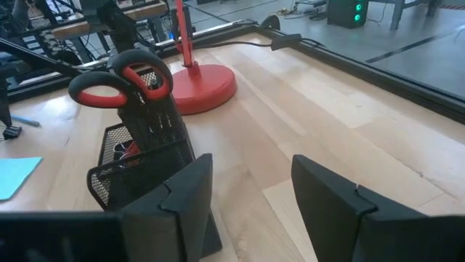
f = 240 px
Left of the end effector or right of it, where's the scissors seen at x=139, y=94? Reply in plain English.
Left, no doubt.
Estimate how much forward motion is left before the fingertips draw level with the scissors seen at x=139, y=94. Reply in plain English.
About 109 mm, forward only.
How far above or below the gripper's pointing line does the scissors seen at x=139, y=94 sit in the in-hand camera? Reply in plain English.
The scissors seen at x=139, y=94 are 12 mm up.
